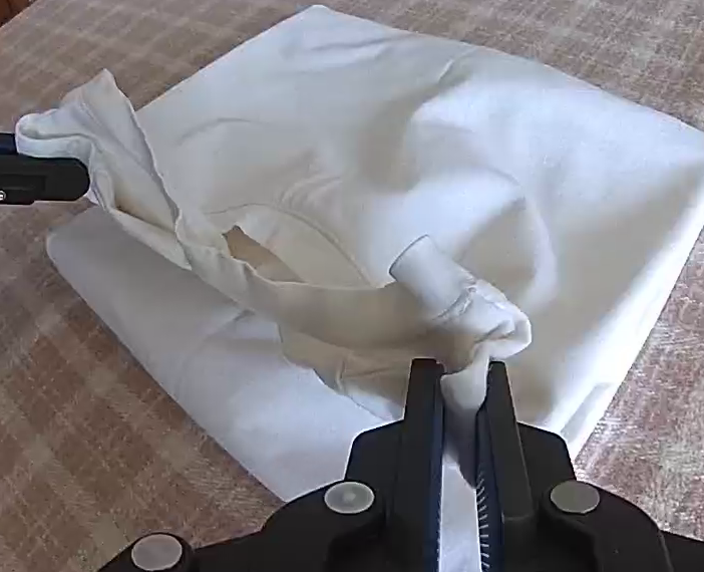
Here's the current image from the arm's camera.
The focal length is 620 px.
Quick one: the folded white cloth near (x=261, y=381) nearer the lens than pixel (x=154, y=77)?
Answer: Yep
Quick one: pixel (x=666, y=92) nearer the lens than pixel (x=114, y=23)?
Answer: Yep
Quick one: pixel (x=464, y=434) nearer the lens than pixel (x=40, y=417)?
Answer: Yep
How far off is the folded white cloth near (x=261, y=381) from pixel (x=52, y=298)?
Answer: 12.4 centimeters
